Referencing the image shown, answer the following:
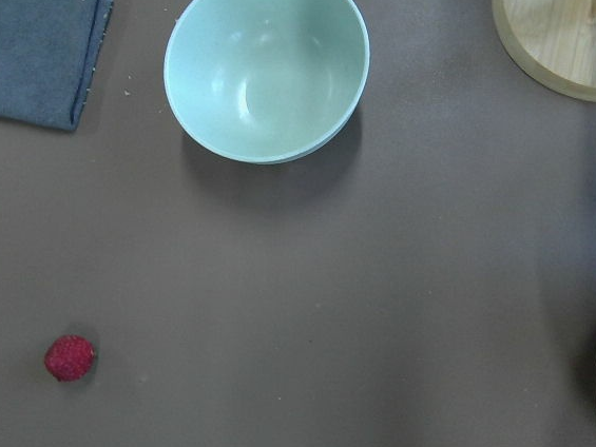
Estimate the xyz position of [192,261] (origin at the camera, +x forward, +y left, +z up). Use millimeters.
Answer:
(360, 77, -28)

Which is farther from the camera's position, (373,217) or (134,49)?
(134,49)

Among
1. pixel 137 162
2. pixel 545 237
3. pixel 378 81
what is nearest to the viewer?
pixel 545 237

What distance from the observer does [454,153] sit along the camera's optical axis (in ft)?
1.106

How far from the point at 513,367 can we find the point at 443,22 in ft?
0.803

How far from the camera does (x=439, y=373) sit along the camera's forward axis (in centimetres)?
31.9

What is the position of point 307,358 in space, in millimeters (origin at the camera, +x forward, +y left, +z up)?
(336, -7, -93)

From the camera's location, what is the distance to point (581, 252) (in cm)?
31.3

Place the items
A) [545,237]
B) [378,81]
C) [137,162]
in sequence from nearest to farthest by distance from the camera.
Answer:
1. [545,237]
2. [378,81]
3. [137,162]

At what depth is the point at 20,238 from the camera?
38.8 centimetres

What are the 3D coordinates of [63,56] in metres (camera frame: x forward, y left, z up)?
(0.393, 0.189, 0.135)

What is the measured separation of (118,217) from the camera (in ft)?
1.231

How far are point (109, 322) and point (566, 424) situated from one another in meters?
0.316

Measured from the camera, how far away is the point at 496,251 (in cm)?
32.3

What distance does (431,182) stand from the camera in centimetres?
33.7

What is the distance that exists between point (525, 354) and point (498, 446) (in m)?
0.060

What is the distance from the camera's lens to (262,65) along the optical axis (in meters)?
0.363

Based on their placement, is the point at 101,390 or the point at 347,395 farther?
the point at 101,390

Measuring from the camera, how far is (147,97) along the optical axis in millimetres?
386

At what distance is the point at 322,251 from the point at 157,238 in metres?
0.124

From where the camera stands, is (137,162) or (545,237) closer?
(545,237)

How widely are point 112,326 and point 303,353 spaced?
0.470 ft

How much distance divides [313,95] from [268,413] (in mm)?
226
